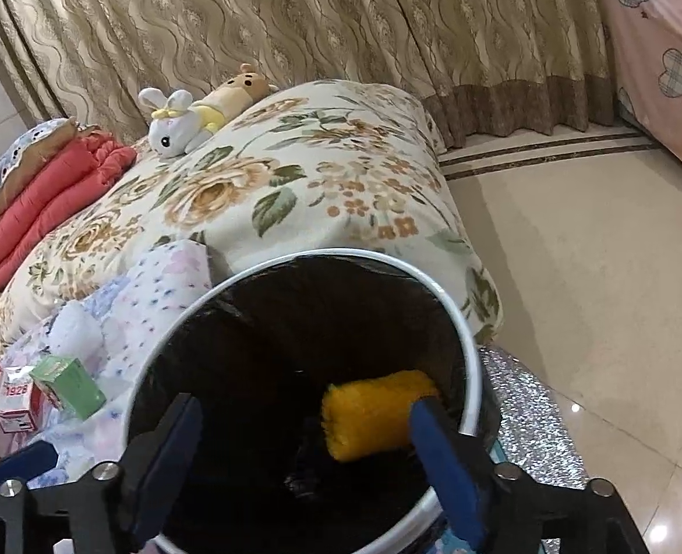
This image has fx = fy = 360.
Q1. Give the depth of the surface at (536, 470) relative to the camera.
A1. 33.3 cm

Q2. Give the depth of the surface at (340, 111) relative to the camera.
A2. 63.0 cm

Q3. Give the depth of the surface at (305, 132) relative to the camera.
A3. 53.9 cm

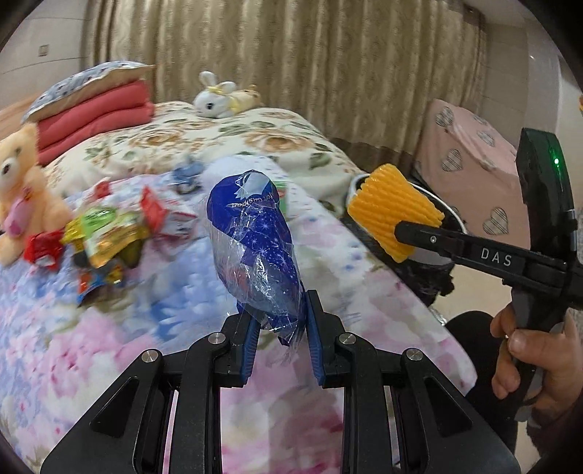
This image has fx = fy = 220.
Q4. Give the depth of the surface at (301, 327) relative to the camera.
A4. 10.1 cm

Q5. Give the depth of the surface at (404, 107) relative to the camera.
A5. 136.0 cm

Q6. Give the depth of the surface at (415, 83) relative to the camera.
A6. 120.5 cm

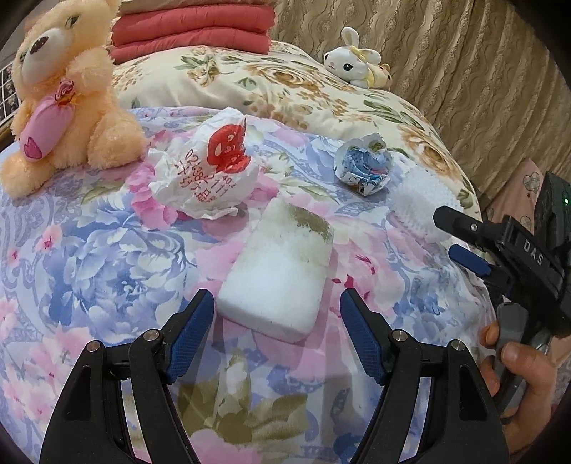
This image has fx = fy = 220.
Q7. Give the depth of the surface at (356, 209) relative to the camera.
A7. 19.5 cm

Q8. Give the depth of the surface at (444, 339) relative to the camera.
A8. 12.7 cm

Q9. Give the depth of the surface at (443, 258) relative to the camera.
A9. 18.5 cm

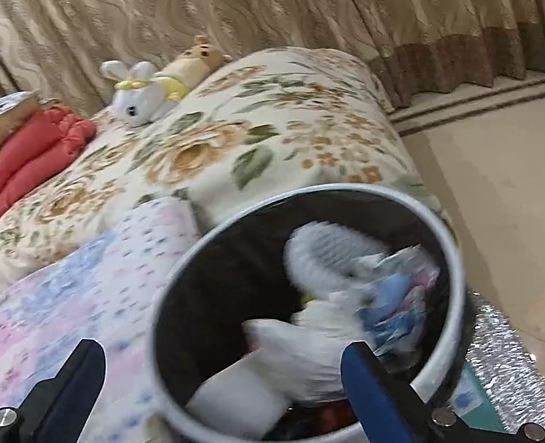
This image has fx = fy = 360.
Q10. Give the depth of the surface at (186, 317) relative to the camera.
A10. 25.4 cm

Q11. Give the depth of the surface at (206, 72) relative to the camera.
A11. 90.2 cm

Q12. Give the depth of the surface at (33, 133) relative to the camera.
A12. 83.5 cm

